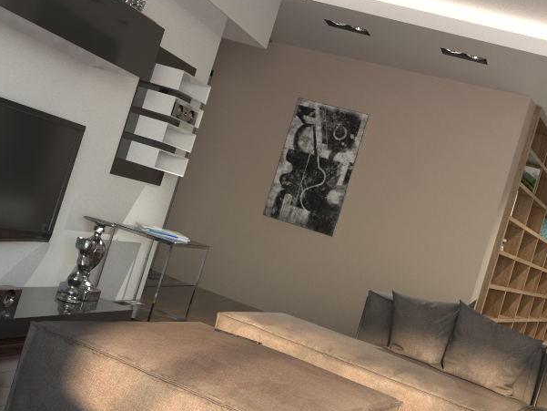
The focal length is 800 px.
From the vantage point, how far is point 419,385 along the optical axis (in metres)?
3.68

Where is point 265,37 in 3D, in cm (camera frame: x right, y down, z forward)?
(-6, -126, 605)

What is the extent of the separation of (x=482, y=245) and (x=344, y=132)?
1670 mm

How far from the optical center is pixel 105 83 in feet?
16.5

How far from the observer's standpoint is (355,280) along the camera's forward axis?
282 inches

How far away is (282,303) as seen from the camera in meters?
7.47

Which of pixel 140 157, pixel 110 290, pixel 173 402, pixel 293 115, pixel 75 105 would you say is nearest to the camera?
pixel 173 402

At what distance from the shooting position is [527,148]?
6.87m

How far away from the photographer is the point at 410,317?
14.0 ft

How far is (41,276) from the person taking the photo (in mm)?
5003

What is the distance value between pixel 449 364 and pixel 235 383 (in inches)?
68.7

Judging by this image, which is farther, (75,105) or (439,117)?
(439,117)

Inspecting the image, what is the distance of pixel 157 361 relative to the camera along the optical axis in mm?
2699

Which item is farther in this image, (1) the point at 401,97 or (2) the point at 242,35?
(1) the point at 401,97

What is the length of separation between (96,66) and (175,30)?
964mm

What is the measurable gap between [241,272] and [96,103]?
309 cm

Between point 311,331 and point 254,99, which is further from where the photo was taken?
point 254,99

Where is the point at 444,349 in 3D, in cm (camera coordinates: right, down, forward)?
(90, 76, 416)

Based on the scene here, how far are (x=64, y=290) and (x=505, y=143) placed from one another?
384 cm

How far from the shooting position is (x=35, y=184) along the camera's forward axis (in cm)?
446

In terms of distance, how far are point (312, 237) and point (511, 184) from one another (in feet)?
6.14

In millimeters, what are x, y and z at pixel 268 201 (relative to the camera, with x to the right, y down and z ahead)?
(-46, -35, 7648)

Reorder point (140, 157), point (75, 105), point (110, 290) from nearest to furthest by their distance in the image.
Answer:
point (75, 105), point (140, 157), point (110, 290)
